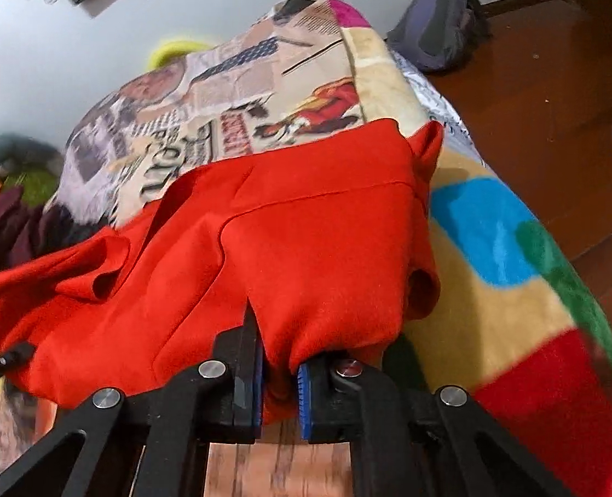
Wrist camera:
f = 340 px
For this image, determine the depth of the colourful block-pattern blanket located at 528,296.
18.3 centimeters
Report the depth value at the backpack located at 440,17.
97.4 centimeters
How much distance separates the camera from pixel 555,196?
73.8 centimeters
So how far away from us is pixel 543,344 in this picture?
15.6 centimeters
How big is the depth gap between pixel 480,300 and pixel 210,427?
12.8 centimeters
